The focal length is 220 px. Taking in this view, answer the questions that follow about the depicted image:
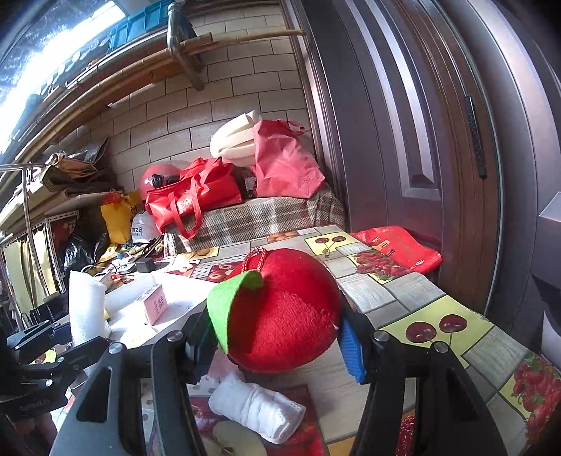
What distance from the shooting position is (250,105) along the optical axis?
1.037 m

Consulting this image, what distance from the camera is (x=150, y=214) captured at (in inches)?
33.09

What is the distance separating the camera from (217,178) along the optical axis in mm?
807

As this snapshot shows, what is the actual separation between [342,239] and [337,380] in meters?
0.436

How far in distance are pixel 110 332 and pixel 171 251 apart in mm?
604

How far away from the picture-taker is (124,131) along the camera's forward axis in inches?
38.59

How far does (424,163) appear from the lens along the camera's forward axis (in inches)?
20.89

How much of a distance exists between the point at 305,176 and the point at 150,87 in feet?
3.808

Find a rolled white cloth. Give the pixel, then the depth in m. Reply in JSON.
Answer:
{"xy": [258, 410], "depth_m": 0.124}

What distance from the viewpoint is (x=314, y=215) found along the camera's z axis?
2.585 feet

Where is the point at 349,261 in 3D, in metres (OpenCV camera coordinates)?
(0.152, 0.049, 0.438)

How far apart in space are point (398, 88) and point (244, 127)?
2.029 feet

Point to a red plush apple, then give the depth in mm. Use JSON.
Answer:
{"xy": [288, 312], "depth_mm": 86}

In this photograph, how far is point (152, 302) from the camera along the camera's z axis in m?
0.316

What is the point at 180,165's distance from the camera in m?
0.962

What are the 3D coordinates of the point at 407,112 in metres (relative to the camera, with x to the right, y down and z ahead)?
(0.426, -0.414, 0.529)

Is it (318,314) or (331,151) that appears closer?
(318,314)

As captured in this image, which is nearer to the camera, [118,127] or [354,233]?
[354,233]

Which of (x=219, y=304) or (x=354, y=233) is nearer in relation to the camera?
(x=219, y=304)
